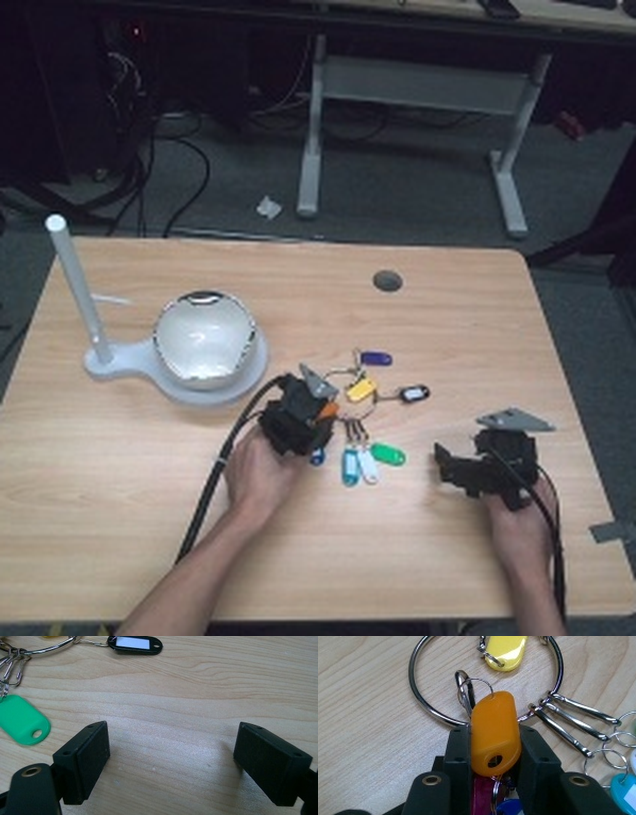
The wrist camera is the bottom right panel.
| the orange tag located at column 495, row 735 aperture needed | 18 mm. |
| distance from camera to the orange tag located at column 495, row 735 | 84 mm. |
